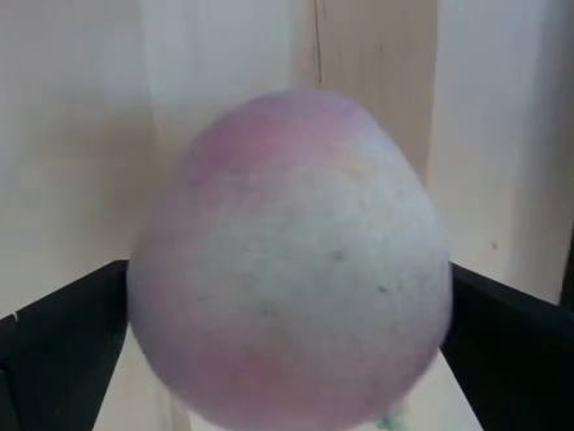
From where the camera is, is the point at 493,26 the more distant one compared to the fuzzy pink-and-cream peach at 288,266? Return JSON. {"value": true}
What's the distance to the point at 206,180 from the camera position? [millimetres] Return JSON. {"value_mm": 79}
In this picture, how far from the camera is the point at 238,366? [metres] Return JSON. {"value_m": 0.079}
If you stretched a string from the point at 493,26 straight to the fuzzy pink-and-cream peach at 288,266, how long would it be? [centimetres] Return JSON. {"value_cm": 12.5}
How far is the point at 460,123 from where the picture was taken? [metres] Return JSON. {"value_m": 0.159}
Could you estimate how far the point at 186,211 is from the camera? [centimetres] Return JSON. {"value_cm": 7.9}
